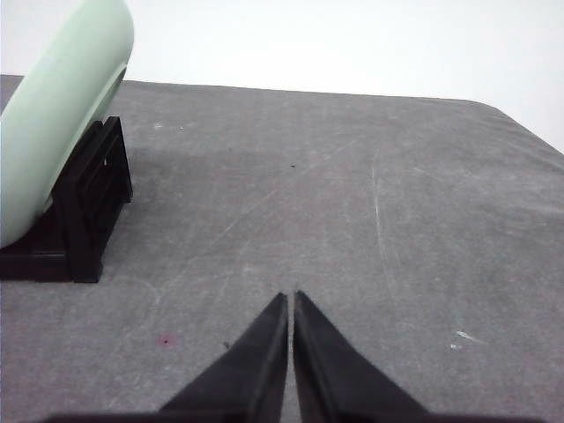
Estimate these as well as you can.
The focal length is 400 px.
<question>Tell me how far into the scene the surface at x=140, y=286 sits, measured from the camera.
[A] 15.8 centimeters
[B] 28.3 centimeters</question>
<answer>[B]</answer>
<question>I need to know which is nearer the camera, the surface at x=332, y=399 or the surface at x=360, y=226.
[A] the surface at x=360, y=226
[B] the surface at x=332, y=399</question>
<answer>[B]</answer>
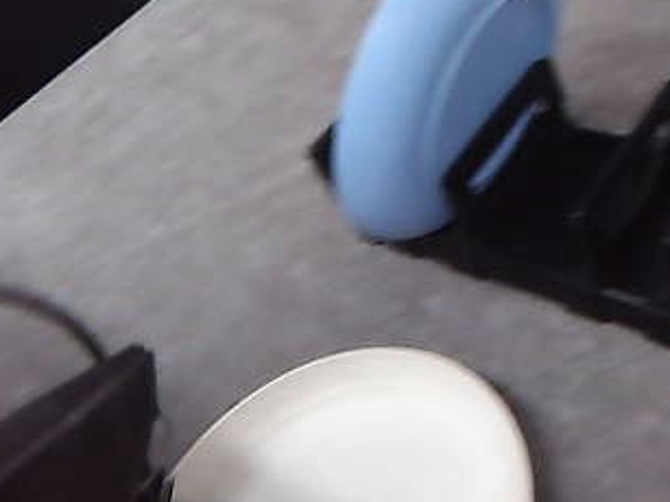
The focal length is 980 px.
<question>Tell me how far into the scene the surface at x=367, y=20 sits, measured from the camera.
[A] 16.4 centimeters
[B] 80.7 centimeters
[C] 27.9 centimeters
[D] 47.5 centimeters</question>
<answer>[B]</answer>
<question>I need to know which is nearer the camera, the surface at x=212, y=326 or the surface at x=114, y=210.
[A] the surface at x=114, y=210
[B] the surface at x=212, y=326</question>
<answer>[B]</answer>
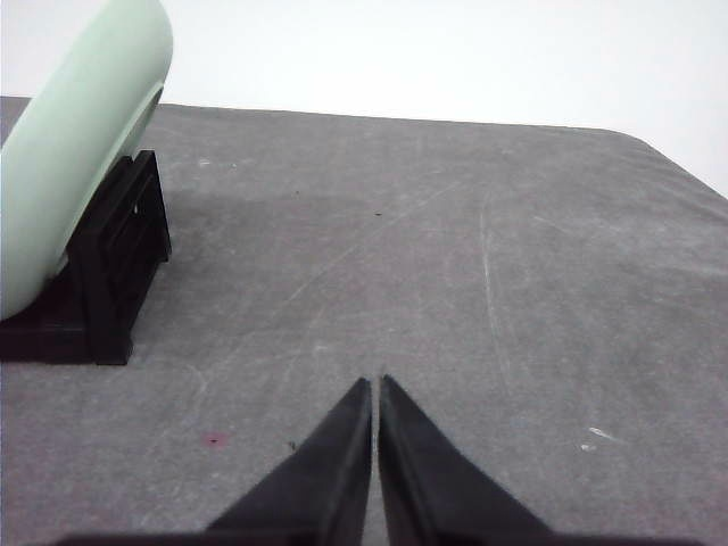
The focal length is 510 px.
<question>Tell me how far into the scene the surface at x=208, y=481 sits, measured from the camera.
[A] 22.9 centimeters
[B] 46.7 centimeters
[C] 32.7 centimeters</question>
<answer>[A]</answer>
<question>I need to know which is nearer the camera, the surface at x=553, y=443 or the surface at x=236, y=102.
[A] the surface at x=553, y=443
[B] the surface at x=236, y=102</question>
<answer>[A]</answer>
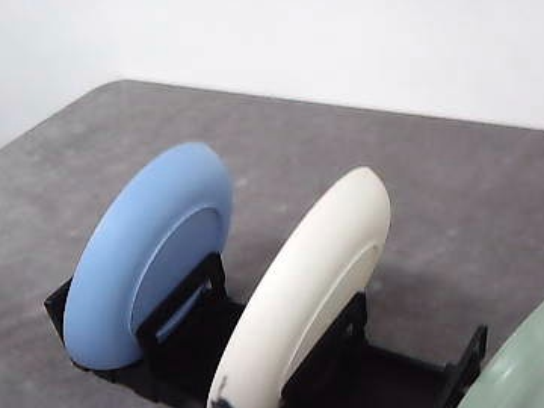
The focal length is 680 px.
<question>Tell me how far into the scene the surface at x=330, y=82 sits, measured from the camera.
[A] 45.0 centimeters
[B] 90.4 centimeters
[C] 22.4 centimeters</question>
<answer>[B]</answer>
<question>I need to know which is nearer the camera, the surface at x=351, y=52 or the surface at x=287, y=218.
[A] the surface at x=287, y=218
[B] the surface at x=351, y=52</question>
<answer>[A]</answer>
